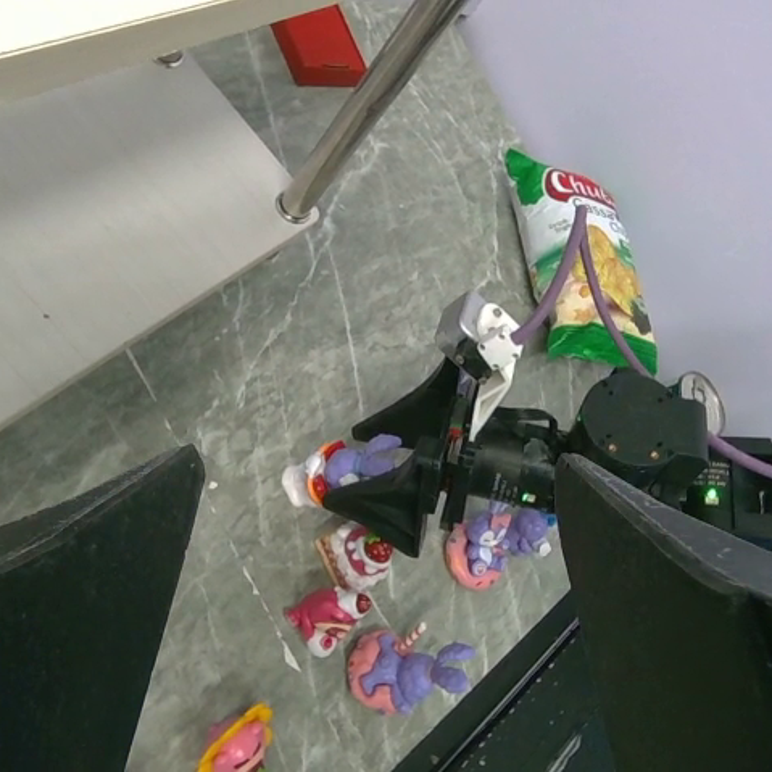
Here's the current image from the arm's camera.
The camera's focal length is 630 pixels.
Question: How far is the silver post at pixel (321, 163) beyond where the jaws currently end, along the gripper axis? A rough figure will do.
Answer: Around 13 in forward.

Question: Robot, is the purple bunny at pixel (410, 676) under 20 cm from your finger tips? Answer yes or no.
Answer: no

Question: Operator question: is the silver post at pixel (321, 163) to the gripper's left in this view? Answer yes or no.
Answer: yes

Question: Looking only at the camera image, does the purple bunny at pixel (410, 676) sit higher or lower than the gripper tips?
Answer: In the camera image, the purple bunny at pixel (410, 676) appears lower than the gripper tips.

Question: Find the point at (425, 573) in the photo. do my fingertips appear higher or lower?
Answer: In the photo, the fingertips appear higher than the point at (425, 573).

